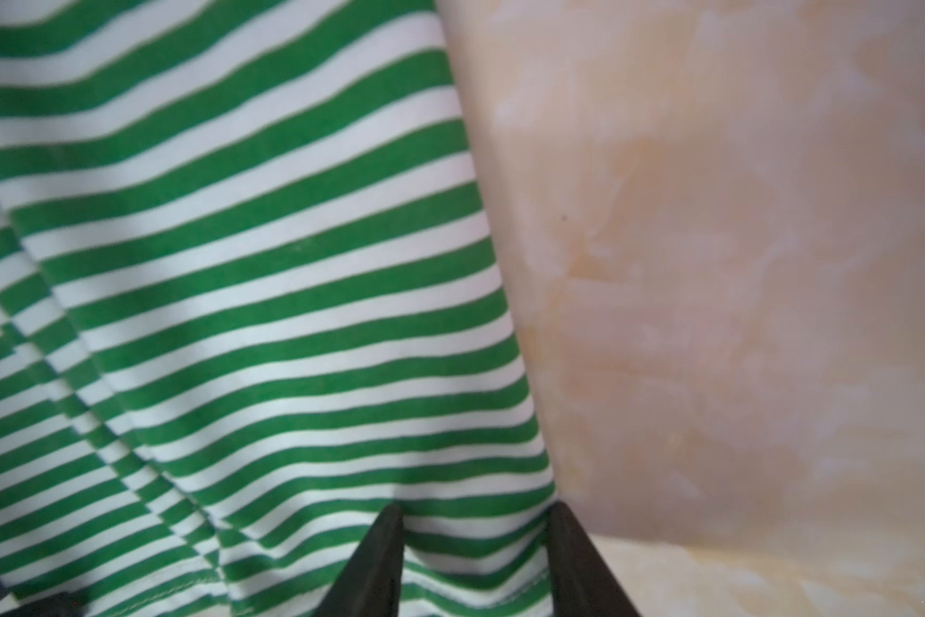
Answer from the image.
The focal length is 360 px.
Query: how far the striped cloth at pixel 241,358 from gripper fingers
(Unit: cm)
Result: The gap is 6.8 cm.
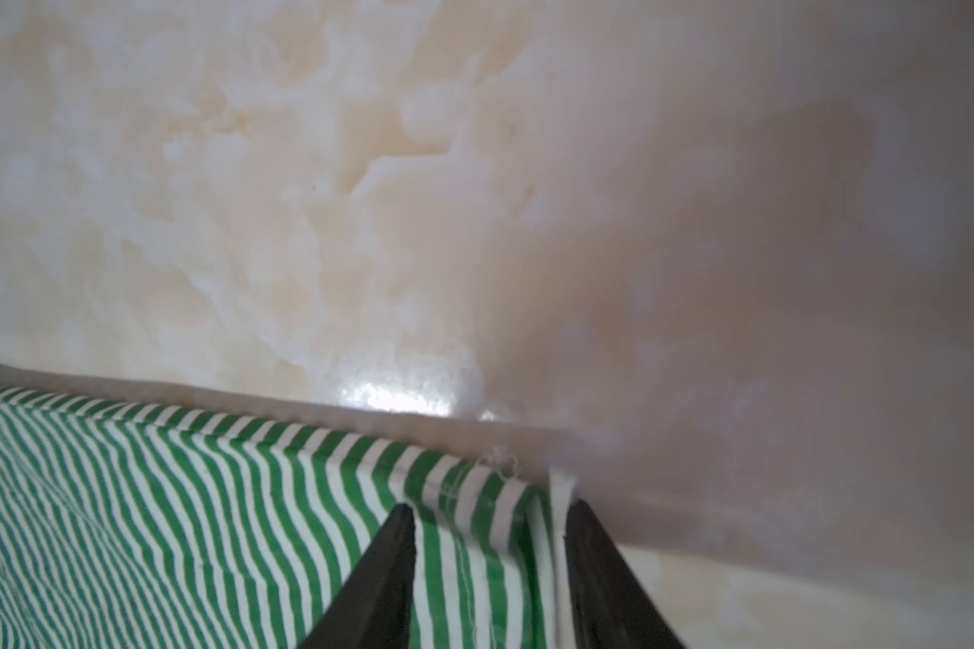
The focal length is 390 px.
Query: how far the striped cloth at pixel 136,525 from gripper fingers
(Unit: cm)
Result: The gap is 14.6 cm.
